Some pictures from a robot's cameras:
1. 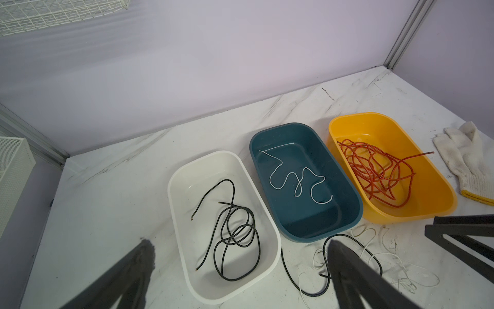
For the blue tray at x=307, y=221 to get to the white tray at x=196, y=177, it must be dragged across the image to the left.
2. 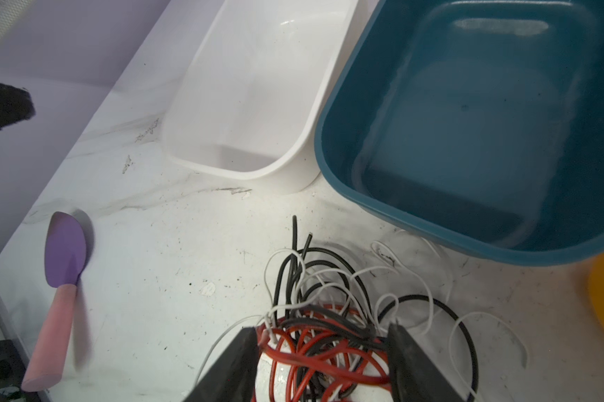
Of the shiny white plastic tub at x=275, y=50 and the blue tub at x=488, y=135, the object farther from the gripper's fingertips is the shiny white plastic tub.
